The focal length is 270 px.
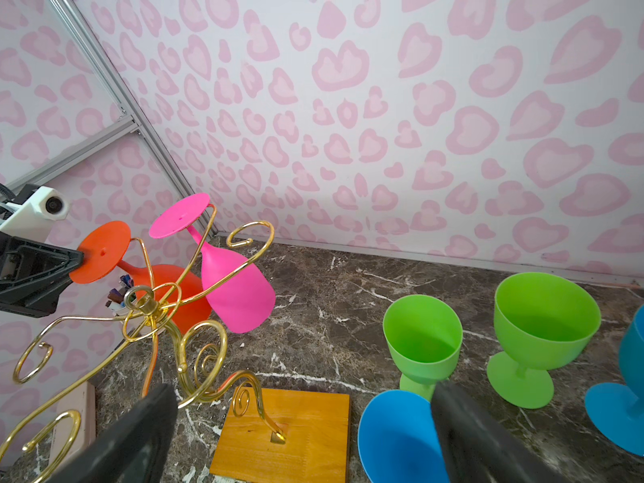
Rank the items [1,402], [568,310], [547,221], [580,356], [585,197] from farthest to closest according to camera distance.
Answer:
[1,402] > [547,221] > [585,197] > [580,356] > [568,310]

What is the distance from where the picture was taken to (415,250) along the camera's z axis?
2.090ft

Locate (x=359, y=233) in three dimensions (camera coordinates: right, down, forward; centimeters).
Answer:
(8.9, -1.7, 67.9)

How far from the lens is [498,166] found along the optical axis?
454 millimetres

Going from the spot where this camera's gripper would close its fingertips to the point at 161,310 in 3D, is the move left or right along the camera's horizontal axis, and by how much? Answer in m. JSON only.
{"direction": "left", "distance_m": 0.135}

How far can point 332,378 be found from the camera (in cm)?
47.3

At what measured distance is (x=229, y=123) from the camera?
0.624 metres

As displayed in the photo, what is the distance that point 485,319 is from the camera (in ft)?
1.556

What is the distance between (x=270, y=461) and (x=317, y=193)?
49.0cm

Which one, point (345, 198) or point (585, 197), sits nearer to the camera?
point (585, 197)

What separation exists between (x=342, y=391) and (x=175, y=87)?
0.709 m

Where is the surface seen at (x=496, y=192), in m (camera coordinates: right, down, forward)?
(0.294, -0.077, 0.482)

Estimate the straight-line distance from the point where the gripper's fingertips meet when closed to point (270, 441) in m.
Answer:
0.399

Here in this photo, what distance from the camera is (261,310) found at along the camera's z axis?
0.359 metres

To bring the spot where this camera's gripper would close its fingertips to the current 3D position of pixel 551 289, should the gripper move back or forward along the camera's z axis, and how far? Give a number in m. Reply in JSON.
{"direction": "forward", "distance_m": 0.231}

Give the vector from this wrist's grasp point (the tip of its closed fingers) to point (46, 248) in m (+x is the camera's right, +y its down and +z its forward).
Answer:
(-0.299, -0.044, 0.185)

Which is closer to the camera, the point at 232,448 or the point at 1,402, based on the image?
the point at 232,448

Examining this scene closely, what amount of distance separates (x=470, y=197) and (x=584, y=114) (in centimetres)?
16.9

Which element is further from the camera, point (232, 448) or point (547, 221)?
point (547, 221)

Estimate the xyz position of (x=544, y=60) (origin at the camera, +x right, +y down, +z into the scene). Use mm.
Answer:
(272, -209, 356)

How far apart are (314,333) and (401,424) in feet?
0.850

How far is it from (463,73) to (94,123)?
816mm

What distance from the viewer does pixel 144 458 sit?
0.075 m

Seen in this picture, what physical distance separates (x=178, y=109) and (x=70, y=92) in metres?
0.243

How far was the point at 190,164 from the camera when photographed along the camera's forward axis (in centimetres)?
78.2

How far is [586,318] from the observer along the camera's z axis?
29.4cm

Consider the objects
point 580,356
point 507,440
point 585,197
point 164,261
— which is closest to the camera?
point 507,440
